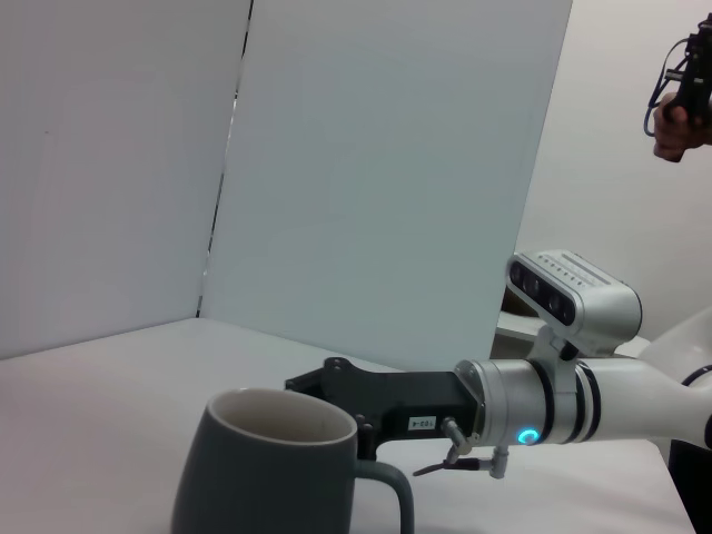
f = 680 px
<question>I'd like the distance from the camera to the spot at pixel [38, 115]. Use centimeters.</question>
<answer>~60.0 cm</answer>
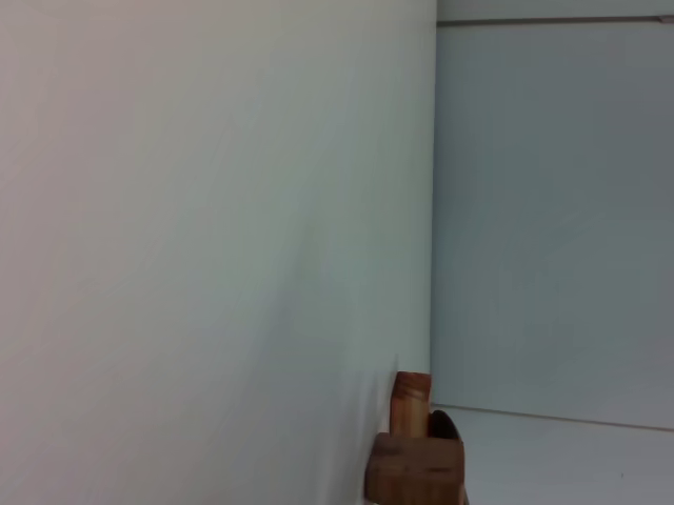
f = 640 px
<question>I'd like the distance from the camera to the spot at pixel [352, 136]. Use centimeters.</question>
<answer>~16.0 cm</answer>
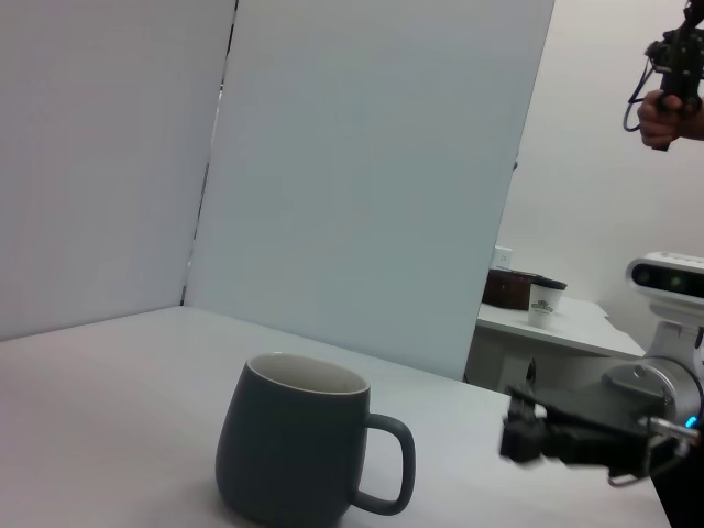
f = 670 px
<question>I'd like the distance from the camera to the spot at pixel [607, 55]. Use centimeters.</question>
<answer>~225.5 cm</answer>
